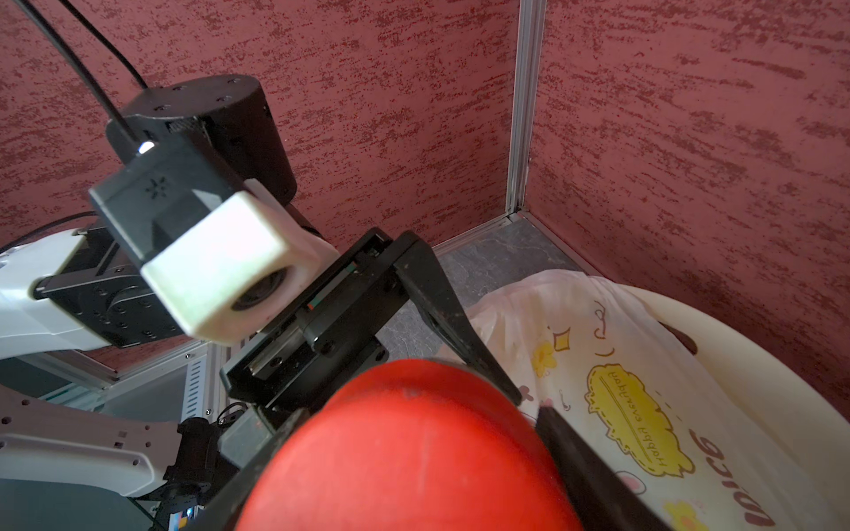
**Question:** Operator check: the white bag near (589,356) left or right of TCP?
**Answer:** right

**Question:** if the hand moves 3 inches straight ahead, does it still fall short of the white bag
**Answer:** yes

